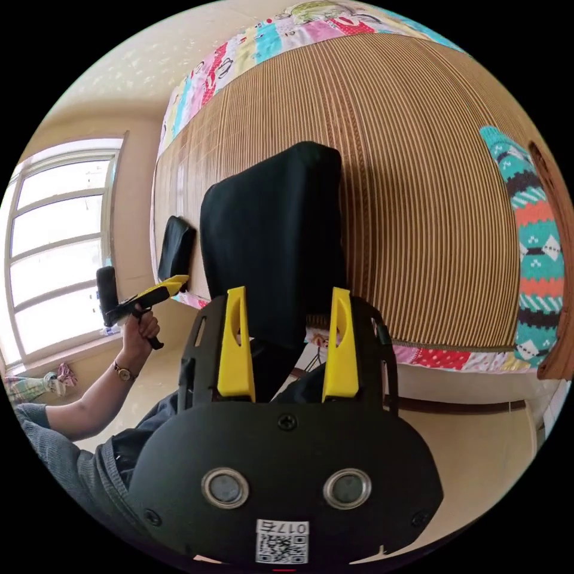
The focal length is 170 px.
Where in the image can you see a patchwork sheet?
(251, 45)

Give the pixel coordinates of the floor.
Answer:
[478,442]

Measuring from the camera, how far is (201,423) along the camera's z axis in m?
0.041

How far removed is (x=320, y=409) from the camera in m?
0.047

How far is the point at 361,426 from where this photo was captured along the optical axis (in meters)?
0.041

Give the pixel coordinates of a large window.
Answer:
[54, 239]

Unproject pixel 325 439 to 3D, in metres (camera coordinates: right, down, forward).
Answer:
(0.012, 0.045, 0.039)

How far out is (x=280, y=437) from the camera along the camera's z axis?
0.040 meters

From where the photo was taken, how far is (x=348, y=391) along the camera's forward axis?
58mm

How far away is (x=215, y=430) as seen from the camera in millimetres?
40

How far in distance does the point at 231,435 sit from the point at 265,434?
11 mm

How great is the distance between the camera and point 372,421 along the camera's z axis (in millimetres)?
42

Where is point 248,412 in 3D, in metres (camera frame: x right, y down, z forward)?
(-0.013, 0.039, 0.046)

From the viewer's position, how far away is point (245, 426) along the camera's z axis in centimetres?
4.2
